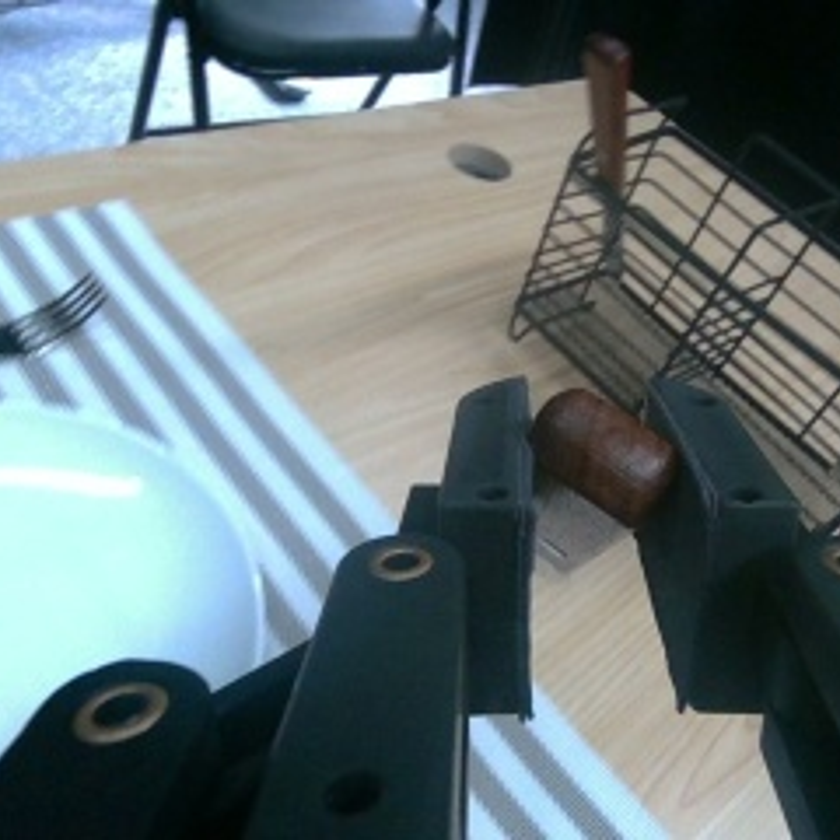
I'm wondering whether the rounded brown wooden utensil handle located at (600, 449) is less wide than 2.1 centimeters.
Yes.
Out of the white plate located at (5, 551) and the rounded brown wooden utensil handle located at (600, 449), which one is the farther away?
The white plate.
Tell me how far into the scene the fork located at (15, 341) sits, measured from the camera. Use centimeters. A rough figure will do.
34 centimeters.
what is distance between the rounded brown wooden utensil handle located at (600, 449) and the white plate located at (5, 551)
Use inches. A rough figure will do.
11 inches.
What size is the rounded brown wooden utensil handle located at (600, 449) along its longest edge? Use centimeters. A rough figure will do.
2 centimeters.
